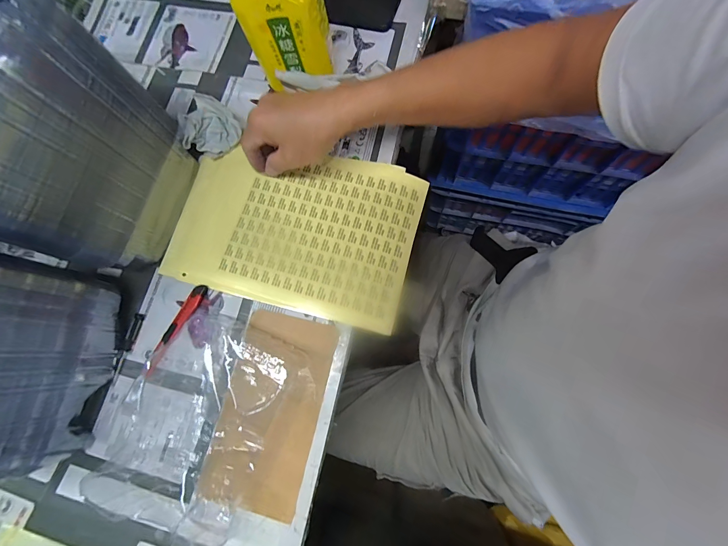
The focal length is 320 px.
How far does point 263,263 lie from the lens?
0.403 meters

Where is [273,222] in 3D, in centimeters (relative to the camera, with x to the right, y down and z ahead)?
(-11.9, -6.6, 41.6)

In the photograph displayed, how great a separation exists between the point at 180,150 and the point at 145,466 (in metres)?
0.380

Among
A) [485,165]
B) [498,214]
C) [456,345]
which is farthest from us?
[498,214]

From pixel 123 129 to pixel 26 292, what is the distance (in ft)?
0.587

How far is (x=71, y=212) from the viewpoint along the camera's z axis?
0.977 feet

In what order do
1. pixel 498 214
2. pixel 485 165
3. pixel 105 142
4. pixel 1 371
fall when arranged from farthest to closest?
pixel 498 214
pixel 485 165
pixel 105 142
pixel 1 371

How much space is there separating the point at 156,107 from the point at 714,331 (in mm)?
508

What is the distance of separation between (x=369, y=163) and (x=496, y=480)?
0.471m

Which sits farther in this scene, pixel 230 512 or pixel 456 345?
pixel 456 345

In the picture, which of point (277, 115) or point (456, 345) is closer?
point (277, 115)

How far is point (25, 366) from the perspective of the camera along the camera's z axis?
0.943 ft

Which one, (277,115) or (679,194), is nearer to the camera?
(679,194)

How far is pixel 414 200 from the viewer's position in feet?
1.365

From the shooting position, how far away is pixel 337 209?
1.348ft

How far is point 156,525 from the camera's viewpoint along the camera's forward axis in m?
0.334

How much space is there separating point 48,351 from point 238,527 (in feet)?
0.849

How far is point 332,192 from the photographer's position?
0.418 m

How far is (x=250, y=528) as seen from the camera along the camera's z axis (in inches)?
13.06

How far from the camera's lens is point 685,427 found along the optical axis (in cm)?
16.0

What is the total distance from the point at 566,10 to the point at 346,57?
0.283 metres

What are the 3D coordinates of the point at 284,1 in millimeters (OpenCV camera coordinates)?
(-85, -288, 336)

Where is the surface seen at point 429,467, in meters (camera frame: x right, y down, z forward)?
(0.101, 0.299, 0.486)
